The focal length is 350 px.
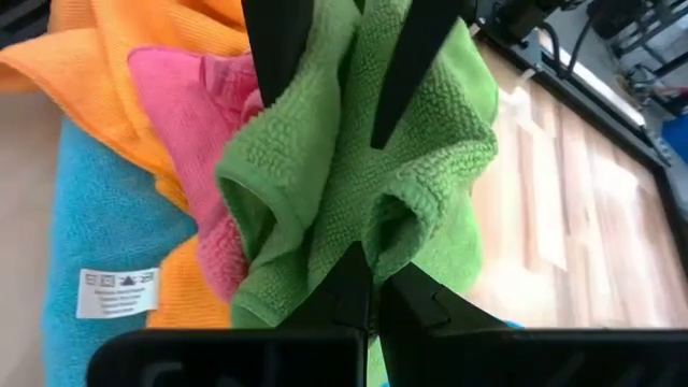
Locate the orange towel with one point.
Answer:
(140, 43)

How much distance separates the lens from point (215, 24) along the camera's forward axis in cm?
21.8

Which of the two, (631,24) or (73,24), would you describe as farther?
(631,24)

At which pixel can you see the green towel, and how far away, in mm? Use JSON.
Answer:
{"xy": [355, 184], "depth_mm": 103}

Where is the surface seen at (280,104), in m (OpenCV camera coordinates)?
(-0.015, -0.023, 0.089)

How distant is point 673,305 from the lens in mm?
430

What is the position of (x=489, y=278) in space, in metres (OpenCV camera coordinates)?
(0.128, 0.071, 0.298)

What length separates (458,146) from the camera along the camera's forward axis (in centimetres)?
8.6

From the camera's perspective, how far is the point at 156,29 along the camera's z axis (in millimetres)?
203

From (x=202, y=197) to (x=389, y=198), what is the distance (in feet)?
0.361

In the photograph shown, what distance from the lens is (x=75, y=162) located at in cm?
16.8

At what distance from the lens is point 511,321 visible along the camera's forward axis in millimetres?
288

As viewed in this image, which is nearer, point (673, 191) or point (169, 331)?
point (169, 331)

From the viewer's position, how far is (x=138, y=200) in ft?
0.579

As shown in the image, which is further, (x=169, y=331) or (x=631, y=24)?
(x=631, y=24)

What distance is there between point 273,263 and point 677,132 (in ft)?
15.092

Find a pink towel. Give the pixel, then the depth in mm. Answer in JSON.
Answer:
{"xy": [199, 140], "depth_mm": 168}

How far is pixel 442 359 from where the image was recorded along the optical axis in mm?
54

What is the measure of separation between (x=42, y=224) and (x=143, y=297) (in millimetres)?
67

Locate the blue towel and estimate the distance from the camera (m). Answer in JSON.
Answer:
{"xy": [97, 225], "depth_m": 0.163}

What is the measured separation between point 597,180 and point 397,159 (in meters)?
0.511
